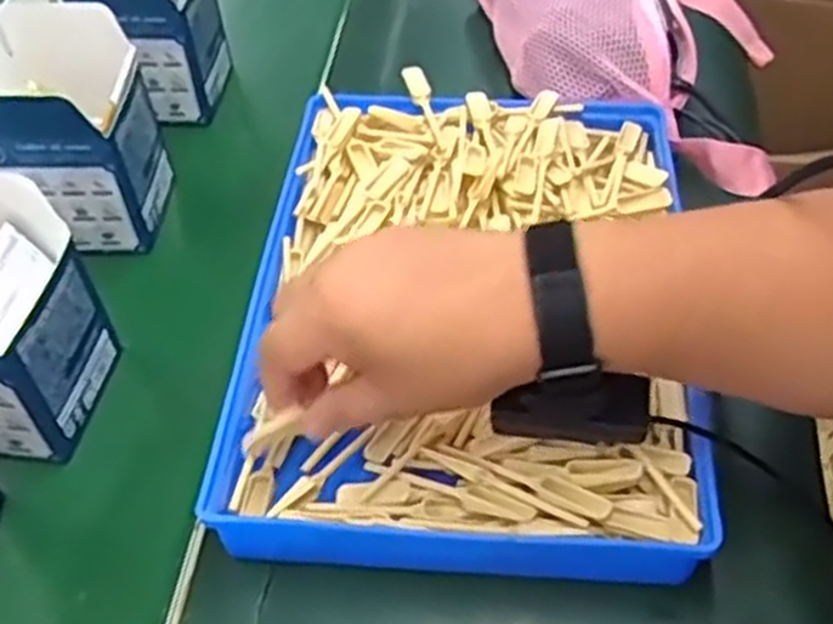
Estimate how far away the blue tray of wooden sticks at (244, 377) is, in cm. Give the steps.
Opposite edges: (199, 486), (719, 486)
Physical size ≈ 28.6 cm
Size in the image = 719 − 199 = 520 px
Focal length ≈ 920 px
Distance = focal length × physical size ÷ size in the image = 920 × 28.6 ÷ 520 = 50.6 cm
